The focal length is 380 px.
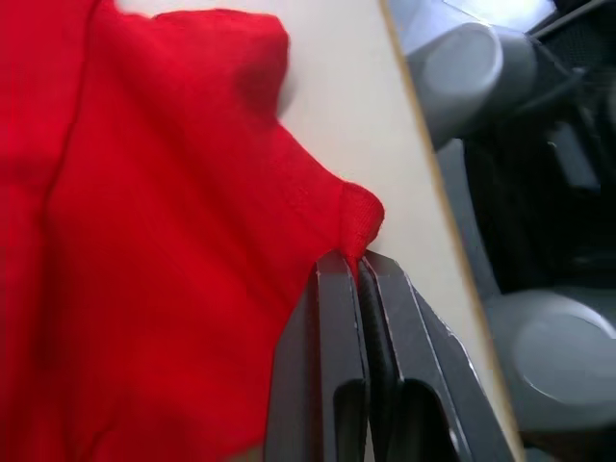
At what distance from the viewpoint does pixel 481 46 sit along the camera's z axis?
314 mm

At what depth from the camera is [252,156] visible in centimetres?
10.6

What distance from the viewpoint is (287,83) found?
5.08 inches

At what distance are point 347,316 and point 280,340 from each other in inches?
0.50

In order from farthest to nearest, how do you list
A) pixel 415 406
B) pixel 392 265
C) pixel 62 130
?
pixel 62 130 > pixel 392 265 > pixel 415 406

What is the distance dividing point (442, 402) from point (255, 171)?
0.073 metres

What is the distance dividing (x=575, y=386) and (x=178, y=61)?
0.284 metres

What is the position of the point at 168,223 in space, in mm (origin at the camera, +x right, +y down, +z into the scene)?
(-42, -2, 114)

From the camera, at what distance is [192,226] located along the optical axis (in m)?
0.112

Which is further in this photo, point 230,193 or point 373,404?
point 230,193

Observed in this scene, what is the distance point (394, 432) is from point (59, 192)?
12.2 centimetres

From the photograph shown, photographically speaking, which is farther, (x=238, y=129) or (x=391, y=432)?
(x=238, y=129)

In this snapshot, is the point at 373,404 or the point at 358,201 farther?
the point at 358,201

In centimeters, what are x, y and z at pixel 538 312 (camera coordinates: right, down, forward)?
(16.3, 5.8, 26.6)

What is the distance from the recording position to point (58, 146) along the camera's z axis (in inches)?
5.20

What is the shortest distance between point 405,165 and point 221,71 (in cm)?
6.1

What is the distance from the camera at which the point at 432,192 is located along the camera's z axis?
0.112m

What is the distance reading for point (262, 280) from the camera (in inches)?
4.00

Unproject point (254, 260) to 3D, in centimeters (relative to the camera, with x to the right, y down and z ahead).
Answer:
(-1.5, 0.8, 10.3)

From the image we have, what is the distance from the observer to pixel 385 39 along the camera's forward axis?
12.8 cm

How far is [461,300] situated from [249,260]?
59 mm

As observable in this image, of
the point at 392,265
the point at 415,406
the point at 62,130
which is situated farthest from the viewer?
the point at 62,130

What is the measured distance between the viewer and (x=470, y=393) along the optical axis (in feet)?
0.188
